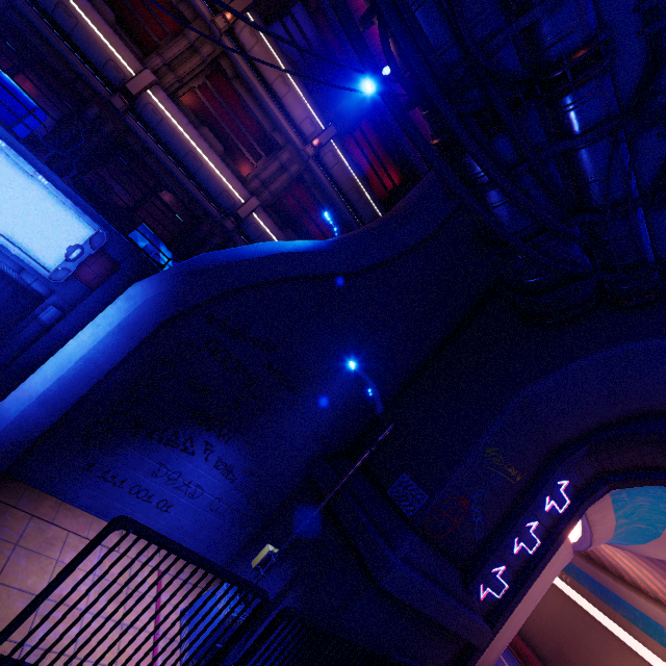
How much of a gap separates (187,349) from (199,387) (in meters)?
0.93

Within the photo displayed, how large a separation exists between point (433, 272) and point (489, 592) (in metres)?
8.60

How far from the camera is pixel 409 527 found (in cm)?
700

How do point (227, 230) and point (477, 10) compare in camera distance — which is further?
point (227, 230)

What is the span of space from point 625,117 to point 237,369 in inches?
322

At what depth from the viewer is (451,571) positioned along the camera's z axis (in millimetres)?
7598

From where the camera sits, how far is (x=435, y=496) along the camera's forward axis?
23.3ft

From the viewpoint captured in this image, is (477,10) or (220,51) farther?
(220,51)

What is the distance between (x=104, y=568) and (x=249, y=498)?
3.15 meters

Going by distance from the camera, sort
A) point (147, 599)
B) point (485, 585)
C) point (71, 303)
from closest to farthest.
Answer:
1. point (147, 599)
2. point (71, 303)
3. point (485, 585)

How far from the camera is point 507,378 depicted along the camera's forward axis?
7984 millimetres

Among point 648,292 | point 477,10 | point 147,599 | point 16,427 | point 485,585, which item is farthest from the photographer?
point 485,585

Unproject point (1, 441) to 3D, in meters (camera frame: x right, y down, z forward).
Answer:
(-5.92, 1.94, 5.95)

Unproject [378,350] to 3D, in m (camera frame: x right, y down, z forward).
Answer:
(1.26, 0.48, 9.28)

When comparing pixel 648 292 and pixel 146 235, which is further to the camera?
pixel 146 235

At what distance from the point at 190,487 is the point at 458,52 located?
10.1 metres

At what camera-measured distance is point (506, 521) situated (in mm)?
8234

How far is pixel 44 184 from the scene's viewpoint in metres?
6.64

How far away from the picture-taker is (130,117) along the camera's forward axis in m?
11.6

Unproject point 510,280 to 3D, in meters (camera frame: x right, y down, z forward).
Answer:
(4.37, -1.29, 8.20)

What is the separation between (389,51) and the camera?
15.2ft

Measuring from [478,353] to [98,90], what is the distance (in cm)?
1480

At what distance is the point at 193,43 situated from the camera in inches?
484
